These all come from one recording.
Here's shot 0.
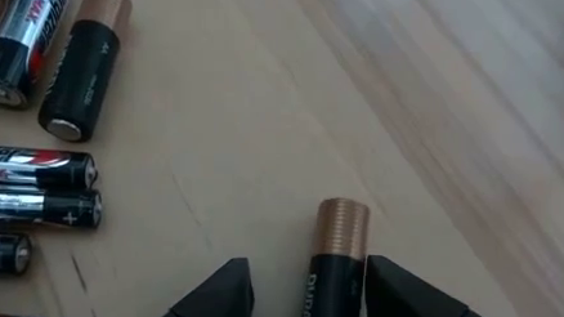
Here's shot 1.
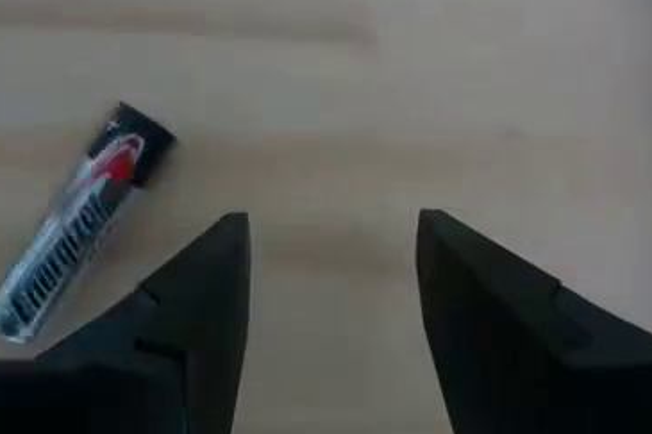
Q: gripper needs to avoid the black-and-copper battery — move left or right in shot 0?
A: right
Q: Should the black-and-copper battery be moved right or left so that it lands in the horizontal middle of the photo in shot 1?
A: right
